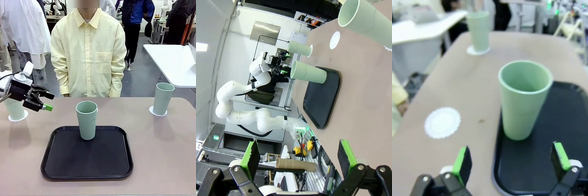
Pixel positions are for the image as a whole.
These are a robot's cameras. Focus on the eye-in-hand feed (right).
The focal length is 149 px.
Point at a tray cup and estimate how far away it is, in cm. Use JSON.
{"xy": [522, 99], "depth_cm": 21.8}
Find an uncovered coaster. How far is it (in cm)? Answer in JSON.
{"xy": [442, 122], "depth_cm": 37.0}
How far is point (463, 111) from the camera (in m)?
0.393
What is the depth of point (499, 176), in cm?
27.5
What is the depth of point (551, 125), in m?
0.354
